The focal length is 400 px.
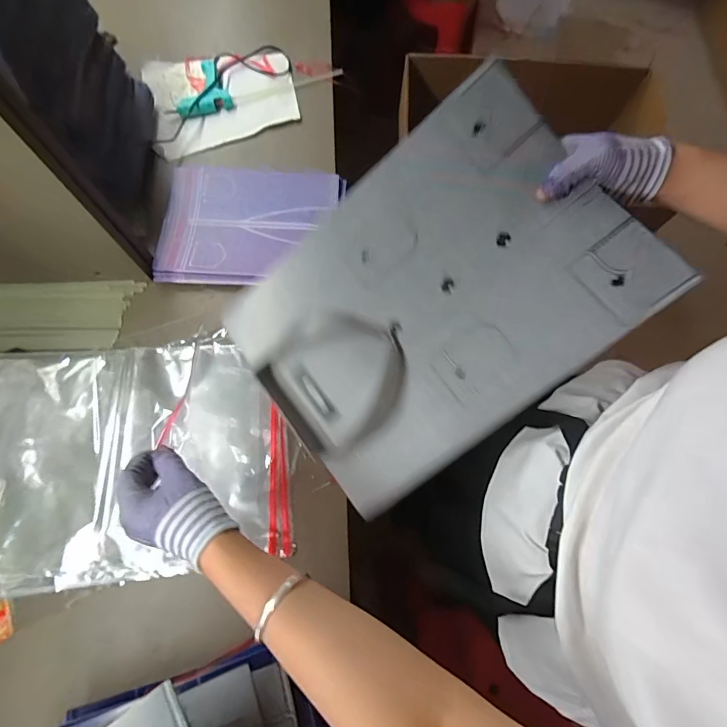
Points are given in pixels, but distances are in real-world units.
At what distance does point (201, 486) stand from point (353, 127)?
0.788m

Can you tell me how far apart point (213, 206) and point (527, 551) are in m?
0.698

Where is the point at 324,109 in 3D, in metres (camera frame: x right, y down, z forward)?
(-0.077, -0.505, 0.802)

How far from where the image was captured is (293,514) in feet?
1.832

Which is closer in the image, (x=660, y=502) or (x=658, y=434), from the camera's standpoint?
(x=660, y=502)

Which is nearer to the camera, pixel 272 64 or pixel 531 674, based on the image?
pixel 531 674

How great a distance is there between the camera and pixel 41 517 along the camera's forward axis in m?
0.547

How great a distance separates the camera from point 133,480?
0.380 meters

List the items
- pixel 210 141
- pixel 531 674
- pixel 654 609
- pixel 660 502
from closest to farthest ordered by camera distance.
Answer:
pixel 654 609, pixel 660 502, pixel 531 674, pixel 210 141

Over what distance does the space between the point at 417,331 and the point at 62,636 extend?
575mm

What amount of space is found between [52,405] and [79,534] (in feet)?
0.666

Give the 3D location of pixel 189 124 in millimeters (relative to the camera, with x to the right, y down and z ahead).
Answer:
(-335, -461, 780)

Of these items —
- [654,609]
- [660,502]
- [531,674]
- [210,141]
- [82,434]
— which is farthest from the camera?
[210,141]

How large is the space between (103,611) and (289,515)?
255mm

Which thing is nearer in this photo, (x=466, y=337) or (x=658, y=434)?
(x=658, y=434)

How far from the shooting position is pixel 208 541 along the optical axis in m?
0.343

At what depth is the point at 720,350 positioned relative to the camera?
24.2 centimetres

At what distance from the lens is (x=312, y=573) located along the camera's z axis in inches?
20.83

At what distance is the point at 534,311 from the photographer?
0.390 metres

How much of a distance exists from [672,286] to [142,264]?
668mm

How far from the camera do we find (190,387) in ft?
1.967

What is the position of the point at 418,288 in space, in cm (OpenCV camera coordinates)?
(5.7, -7.9, 42.3)

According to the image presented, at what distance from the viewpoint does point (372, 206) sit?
426mm
